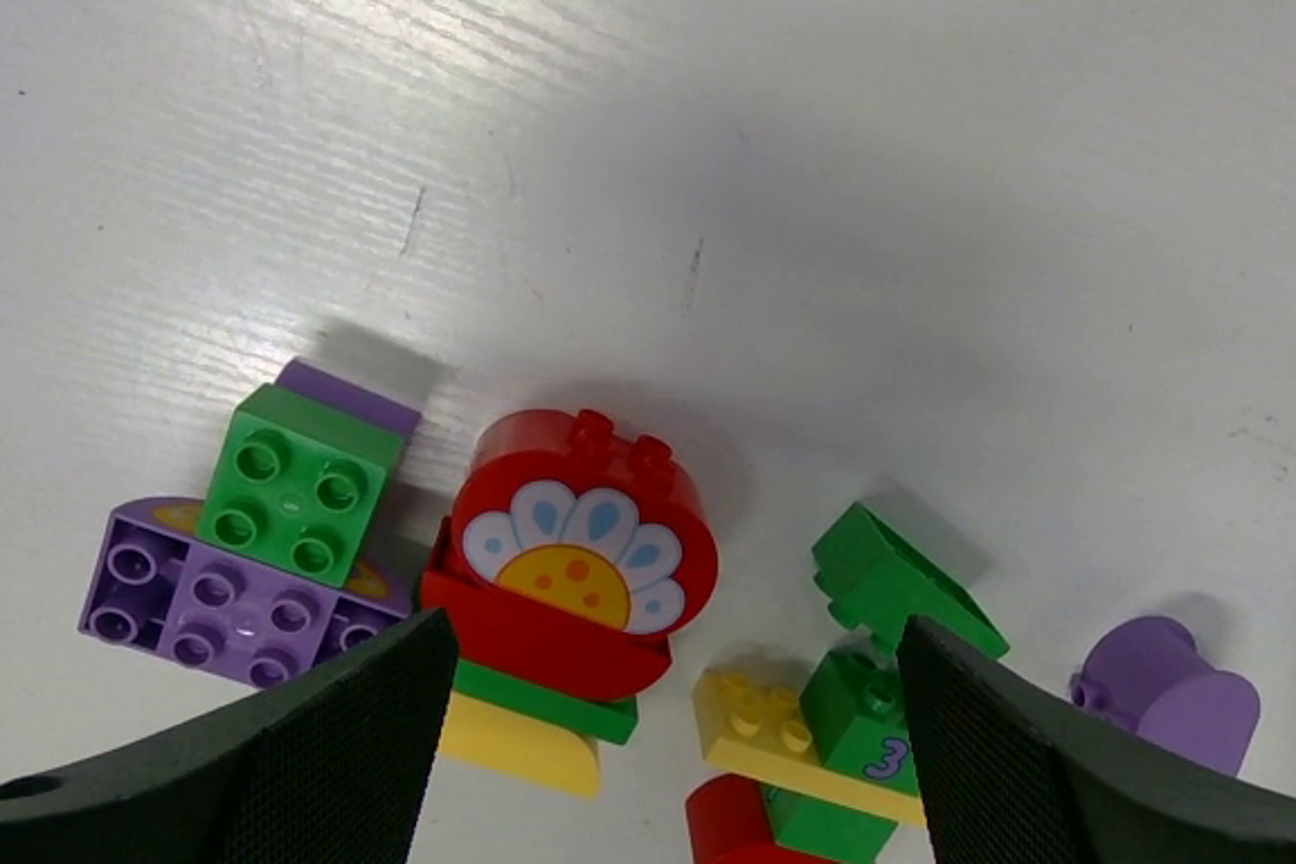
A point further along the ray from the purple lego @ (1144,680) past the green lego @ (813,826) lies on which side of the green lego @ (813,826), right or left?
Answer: left
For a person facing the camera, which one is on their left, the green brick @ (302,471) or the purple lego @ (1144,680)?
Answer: the purple lego
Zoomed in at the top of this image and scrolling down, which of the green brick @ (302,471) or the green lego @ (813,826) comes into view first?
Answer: the green brick
